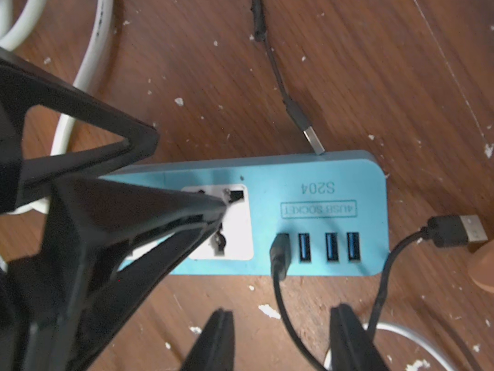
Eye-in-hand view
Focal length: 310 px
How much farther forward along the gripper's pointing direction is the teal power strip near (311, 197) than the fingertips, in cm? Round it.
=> Roughly 5 centimeters.
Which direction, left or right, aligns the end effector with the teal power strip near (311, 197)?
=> Right, as far as I can tell.
